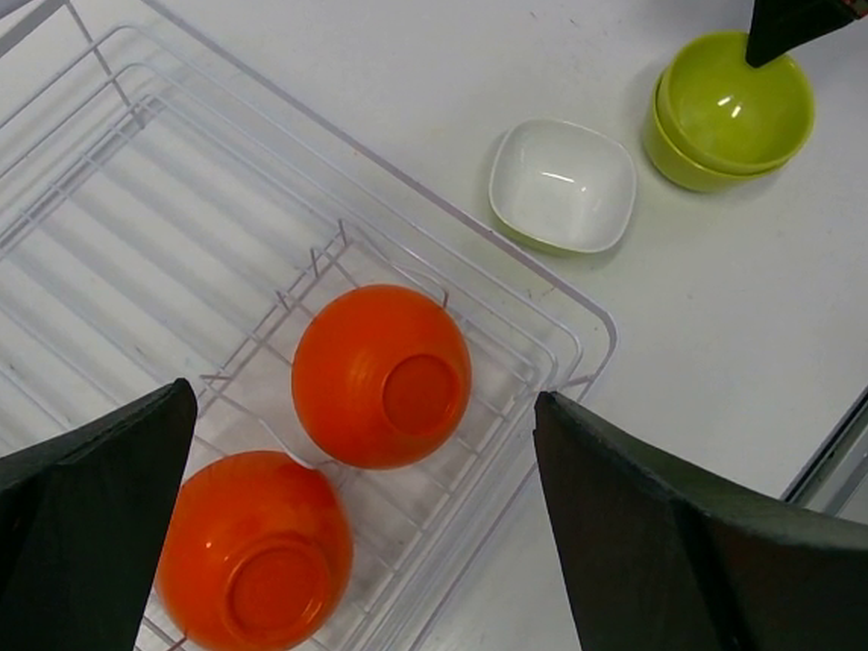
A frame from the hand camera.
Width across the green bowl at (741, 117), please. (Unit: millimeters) It's about 109mm across.
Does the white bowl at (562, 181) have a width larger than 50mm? Yep
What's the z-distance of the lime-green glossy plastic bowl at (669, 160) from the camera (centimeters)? Close to 45.0cm.
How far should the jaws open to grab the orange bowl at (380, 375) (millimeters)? Close to 102mm.
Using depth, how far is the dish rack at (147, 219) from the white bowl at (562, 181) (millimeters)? 322mm
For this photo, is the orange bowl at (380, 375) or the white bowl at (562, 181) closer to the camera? The closer one is the orange bowl.
